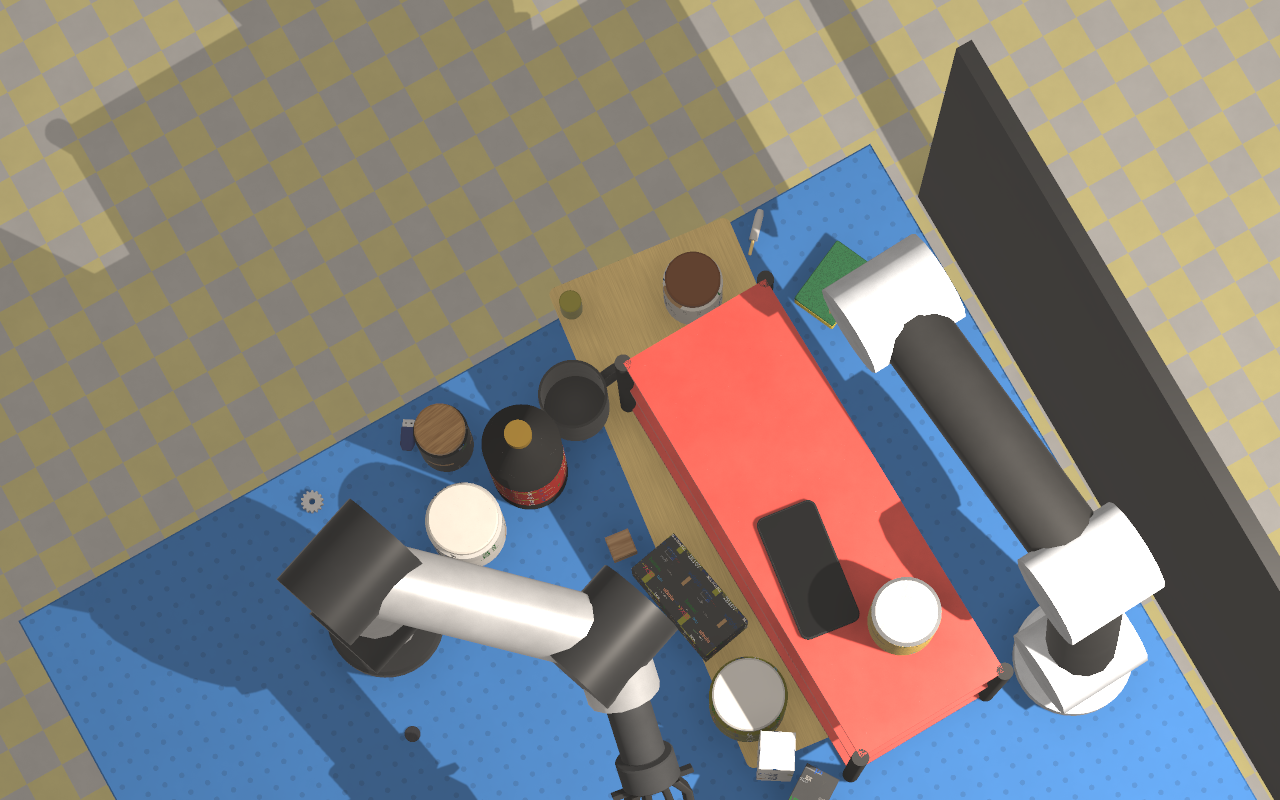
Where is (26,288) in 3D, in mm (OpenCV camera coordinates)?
(-814, -148, 5281)

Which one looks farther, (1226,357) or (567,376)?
(1226,357)

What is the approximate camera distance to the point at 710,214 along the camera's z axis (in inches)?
207.91

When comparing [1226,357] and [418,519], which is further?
[1226,357]

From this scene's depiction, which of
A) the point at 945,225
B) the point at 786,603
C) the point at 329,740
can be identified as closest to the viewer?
the point at 786,603

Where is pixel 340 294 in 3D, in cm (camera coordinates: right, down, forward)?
(-39.7, -14.0, 527.3)

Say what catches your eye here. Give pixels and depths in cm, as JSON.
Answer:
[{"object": "phone", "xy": [808, 569], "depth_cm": 428.7}, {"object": "jar", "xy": [747, 698], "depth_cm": 443.6}]

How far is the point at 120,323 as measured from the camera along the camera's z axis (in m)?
5.271

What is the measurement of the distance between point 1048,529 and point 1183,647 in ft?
3.872

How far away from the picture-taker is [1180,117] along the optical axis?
529.0 cm

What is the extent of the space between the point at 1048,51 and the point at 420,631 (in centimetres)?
131.5

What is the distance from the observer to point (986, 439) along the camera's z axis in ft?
13.386

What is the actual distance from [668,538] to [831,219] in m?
0.437

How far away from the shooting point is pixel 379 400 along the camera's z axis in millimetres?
5250

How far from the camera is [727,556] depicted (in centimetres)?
458.8

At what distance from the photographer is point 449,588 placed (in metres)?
4.043

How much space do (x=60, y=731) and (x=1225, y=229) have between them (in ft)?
5.472

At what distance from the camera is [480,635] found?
4071mm
